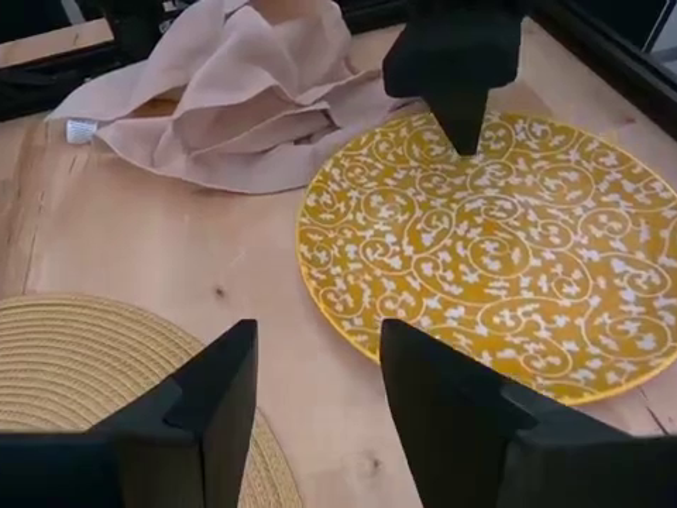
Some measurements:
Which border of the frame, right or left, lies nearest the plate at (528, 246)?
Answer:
right
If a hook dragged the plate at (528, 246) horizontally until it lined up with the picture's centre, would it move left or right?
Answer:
left
